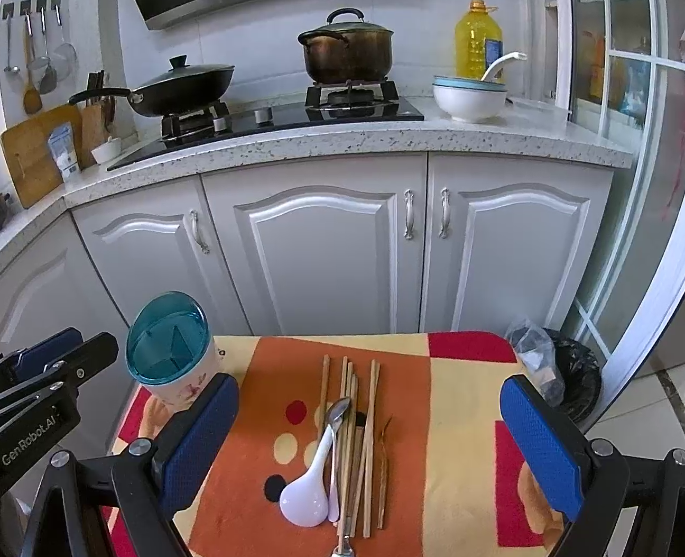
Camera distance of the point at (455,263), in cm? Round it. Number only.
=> 69
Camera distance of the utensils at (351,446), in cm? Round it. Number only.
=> 34
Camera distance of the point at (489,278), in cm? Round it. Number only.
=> 71
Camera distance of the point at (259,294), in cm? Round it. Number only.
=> 78
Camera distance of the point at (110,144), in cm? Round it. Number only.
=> 78
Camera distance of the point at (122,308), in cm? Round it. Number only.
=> 84
